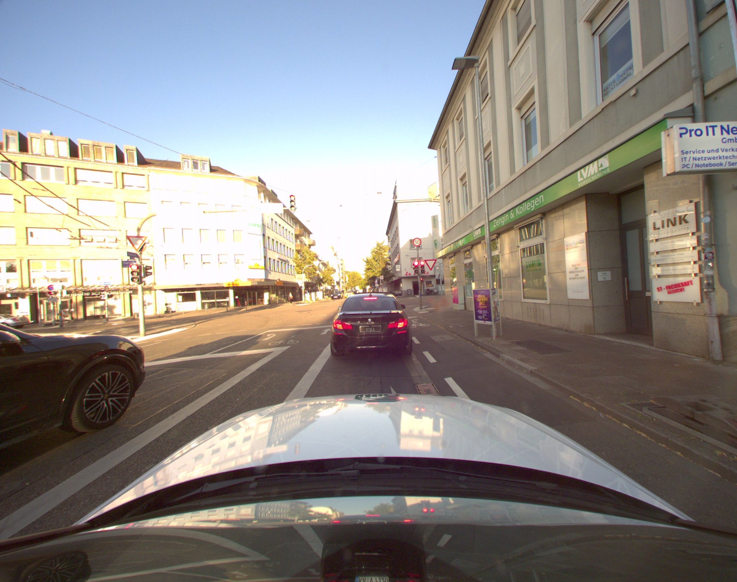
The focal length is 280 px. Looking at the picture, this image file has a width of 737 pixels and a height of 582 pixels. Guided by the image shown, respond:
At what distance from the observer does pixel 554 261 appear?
7.59 metres

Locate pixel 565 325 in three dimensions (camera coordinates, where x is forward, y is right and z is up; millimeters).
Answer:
(7333, 5091, -951)

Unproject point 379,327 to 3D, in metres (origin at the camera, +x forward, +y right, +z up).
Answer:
(5.71, 0.12, -0.78)

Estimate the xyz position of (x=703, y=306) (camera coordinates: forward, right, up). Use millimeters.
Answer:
(4115, 4916, -254)

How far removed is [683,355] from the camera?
175 inches

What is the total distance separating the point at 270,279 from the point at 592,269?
127 ft

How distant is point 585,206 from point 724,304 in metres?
3.23

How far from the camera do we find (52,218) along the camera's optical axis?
27843 millimetres

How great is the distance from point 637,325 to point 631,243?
5.96 feet

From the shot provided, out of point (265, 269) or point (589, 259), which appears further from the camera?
point (265, 269)

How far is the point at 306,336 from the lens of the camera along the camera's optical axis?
9.47 metres

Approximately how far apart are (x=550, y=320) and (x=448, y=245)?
8831 millimetres

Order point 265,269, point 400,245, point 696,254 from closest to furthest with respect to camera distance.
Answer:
point 696,254 → point 265,269 → point 400,245

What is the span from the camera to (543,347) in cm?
565

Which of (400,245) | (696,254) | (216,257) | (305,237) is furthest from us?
(305,237)

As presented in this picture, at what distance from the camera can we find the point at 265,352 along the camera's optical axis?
23.2 ft

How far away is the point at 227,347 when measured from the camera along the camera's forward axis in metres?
7.90

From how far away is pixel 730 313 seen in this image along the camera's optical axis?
3957 mm

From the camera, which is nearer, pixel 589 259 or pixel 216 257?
pixel 589 259

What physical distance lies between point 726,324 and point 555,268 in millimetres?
3798

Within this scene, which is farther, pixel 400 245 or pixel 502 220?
pixel 400 245

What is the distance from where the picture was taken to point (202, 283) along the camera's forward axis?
33.0 metres

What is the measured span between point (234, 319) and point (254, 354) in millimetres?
12575
